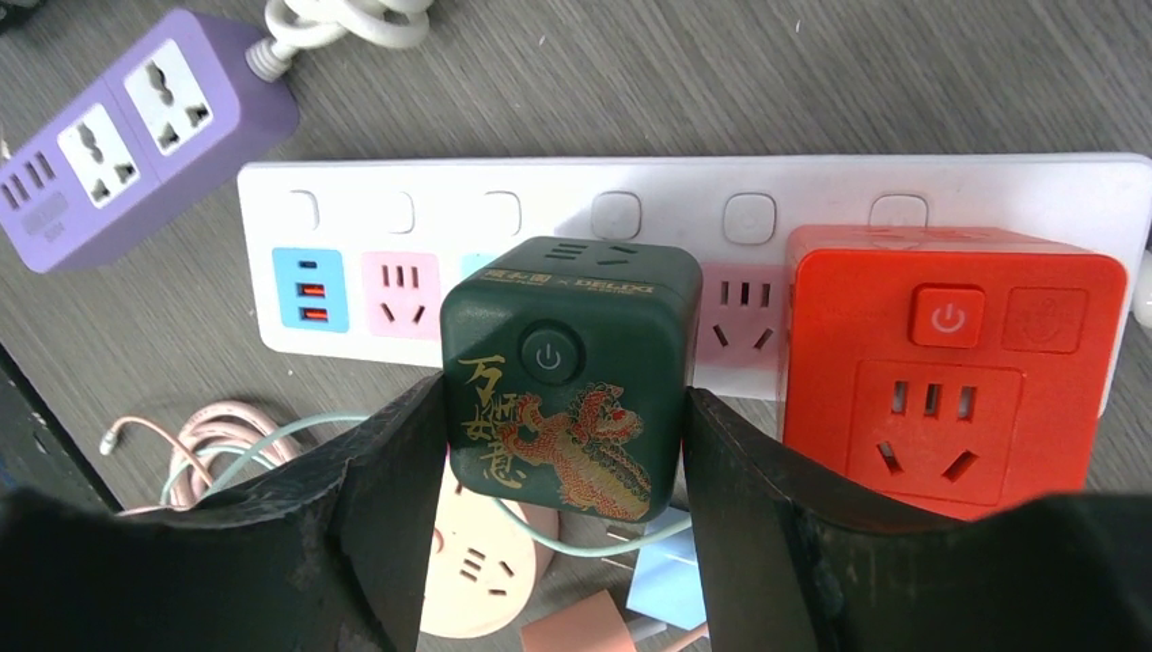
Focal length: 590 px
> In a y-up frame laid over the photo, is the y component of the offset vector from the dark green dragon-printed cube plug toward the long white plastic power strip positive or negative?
positive
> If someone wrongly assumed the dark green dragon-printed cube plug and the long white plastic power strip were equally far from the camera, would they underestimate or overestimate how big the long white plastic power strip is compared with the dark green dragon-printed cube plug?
underestimate
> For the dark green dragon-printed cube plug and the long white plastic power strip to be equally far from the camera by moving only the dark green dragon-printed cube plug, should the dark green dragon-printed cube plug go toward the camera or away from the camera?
away from the camera
